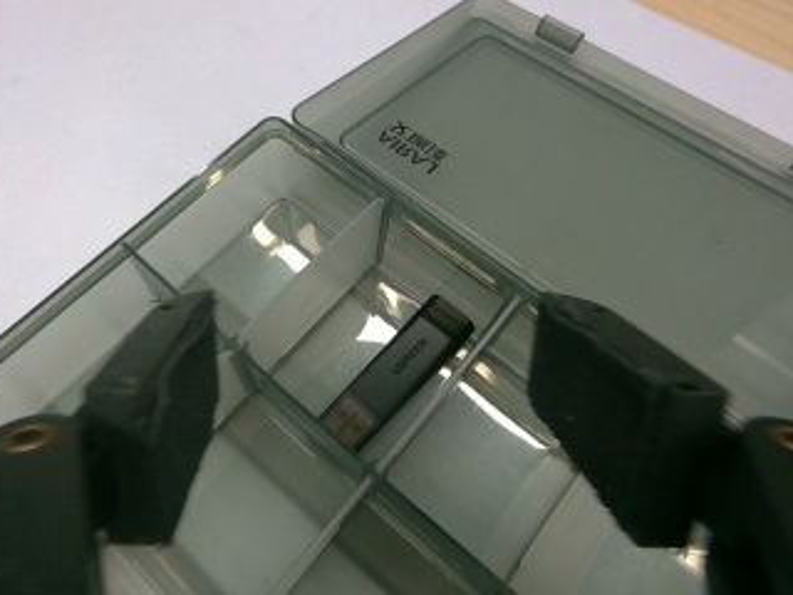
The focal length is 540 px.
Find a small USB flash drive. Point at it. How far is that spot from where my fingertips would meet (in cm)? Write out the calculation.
Where the fingertips would meet: at (371, 328), depth: about 11.2 cm
Small USB flash drive: at (395, 370), depth: about 17.3 cm
Ahead = object depth - fingertip depth = 17.3 - 11.2 = 6.1 cm
Right of the fingertips: about 1.3 cm
Down from the fingertips: about 1.7 cm
Total distance = sqrt(ahead^2 + right^2 + down^2) = sqrt(6.1^2 + 1.3^2 + 1.7^2) = 6.5 cm
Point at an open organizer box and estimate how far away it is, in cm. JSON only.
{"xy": [268, 264], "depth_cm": 20.0}
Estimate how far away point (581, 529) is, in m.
0.161
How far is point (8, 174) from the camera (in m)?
0.219
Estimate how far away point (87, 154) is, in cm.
22.3
